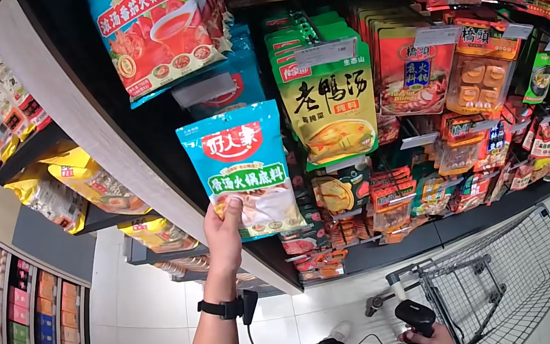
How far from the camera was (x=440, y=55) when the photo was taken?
435 millimetres

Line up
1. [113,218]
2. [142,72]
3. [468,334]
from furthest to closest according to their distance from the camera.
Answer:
[468,334], [113,218], [142,72]

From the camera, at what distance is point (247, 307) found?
47.2 centimetres

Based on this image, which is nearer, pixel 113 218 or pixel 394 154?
pixel 113 218

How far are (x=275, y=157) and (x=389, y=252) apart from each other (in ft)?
4.247

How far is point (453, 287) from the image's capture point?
3.090ft

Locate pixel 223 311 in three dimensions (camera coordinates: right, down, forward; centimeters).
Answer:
(-10.0, 25.3, 43.3)

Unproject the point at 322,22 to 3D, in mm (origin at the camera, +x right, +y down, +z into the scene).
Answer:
(95, -326, 502)

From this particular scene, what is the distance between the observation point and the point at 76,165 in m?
0.387

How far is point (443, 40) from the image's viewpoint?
0.353 m

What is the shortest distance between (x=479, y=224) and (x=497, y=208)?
0.626ft

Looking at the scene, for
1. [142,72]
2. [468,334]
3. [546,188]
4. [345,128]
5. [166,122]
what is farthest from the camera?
[546,188]

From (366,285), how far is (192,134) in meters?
1.490

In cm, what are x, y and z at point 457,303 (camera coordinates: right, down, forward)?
(82.8, 60.5, 89.2)

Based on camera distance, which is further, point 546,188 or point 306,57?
point 546,188

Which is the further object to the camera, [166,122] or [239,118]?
[166,122]

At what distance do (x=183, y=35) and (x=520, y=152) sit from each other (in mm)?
1436

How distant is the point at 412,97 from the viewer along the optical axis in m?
0.539

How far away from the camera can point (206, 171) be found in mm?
433

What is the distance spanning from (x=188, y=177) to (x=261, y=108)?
0.227 meters

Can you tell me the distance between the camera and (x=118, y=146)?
356mm

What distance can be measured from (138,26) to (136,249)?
82.1 cm

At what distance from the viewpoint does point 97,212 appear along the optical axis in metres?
0.602
